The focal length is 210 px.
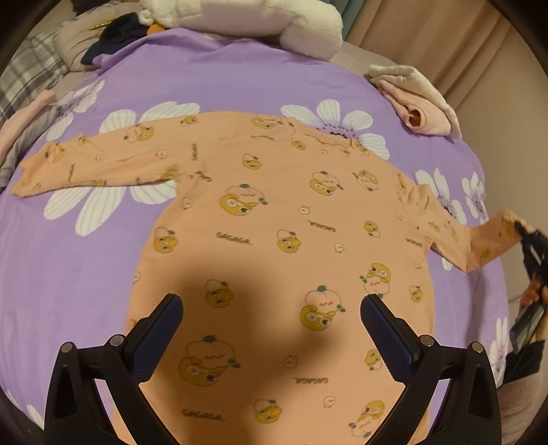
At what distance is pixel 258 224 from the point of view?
0.700 ft

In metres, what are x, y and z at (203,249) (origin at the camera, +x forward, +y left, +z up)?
(0.185, 0.063, -0.014)

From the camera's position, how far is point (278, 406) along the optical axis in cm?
13.7

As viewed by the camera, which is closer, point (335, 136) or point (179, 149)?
point (179, 149)

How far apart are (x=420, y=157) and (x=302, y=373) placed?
0.489 m

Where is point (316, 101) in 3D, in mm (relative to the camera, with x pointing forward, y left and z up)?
(364, -89, 273)

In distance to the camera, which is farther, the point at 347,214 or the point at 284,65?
the point at 284,65

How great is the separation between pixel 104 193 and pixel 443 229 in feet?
1.714

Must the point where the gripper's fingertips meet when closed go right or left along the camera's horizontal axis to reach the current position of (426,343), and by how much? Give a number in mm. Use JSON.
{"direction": "right", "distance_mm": 61}

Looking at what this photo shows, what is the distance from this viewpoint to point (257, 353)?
6.22 inches

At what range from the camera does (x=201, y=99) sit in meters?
0.294

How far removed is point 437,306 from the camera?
231 millimetres

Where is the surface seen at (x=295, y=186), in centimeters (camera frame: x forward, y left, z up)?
(25.1, -2.6, 5.9)

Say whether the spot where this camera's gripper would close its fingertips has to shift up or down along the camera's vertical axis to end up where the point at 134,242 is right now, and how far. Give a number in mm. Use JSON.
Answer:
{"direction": "up", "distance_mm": 28}

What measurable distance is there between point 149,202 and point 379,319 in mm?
225

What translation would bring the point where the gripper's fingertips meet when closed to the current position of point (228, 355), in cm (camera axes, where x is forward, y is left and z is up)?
(2.0, 3.7, -6.4)

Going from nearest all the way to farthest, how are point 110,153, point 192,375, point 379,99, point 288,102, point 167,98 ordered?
1. point 192,375
2. point 110,153
3. point 167,98
4. point 288,102
5. point 379,99

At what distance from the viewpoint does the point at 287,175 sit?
0.256 meters

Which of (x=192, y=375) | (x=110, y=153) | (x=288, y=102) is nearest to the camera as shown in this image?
(x=192, y=375)

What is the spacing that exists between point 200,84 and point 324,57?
11.57 inches

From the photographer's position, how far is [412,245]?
0.850ft

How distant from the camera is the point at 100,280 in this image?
146 mm

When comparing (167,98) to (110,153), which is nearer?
(110,153)

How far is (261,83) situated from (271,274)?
1.229ft

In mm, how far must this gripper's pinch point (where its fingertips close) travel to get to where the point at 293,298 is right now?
65

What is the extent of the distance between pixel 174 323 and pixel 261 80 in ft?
1.445

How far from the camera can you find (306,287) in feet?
0.645
